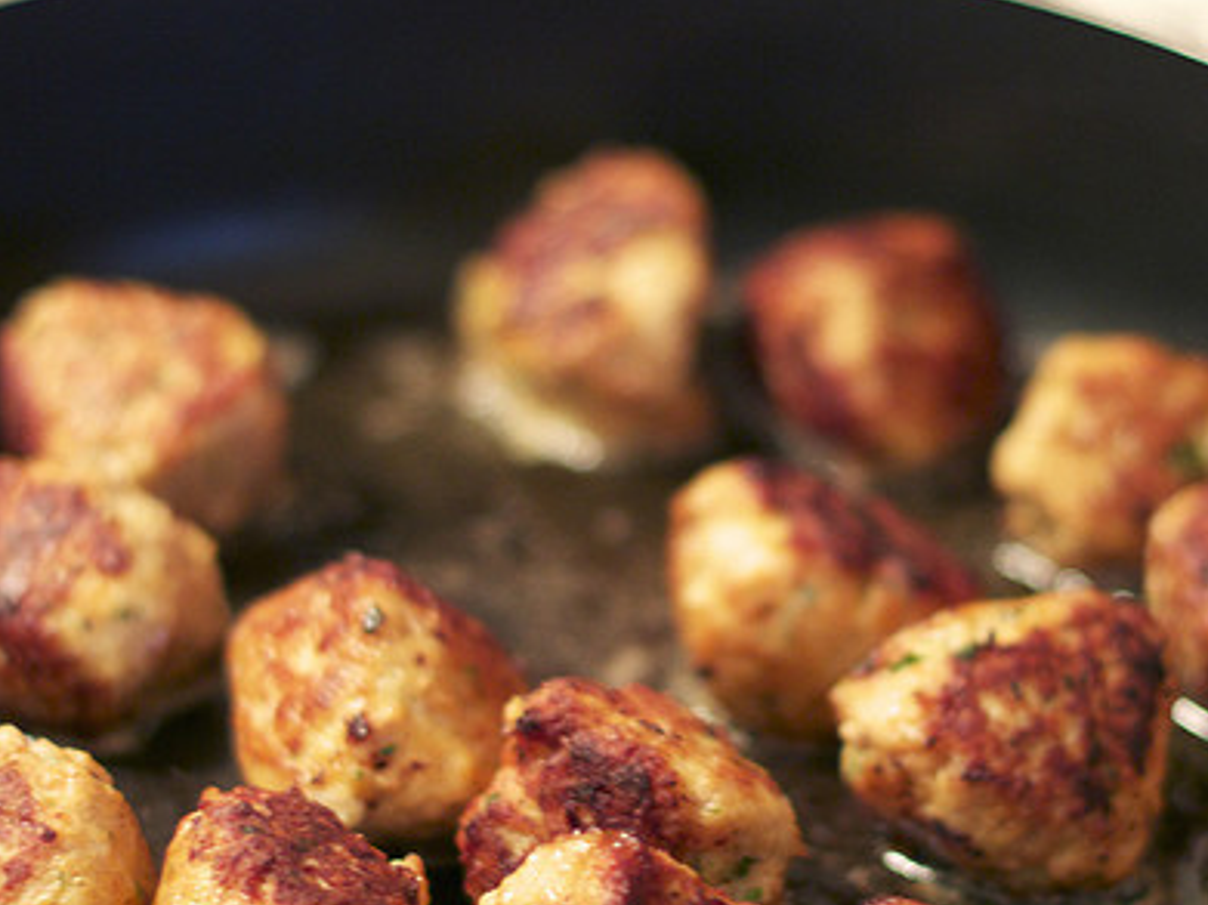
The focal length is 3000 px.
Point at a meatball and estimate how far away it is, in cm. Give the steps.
Position in the image: (1017, 736)
Opposite edges: (838, 715), (1166, 752)
Span in the image = √((1166 − 838)² + (752 − 715)²) = 330 px
Actual span ≈ 4.4 cm
Distance from the camera = focal length × actual span ÷ span in the image = 3000 × 4.4 ÷ 330 = 40.0 cm
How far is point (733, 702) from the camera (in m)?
0.43
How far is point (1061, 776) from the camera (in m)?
0.40
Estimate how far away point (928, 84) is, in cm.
52.2
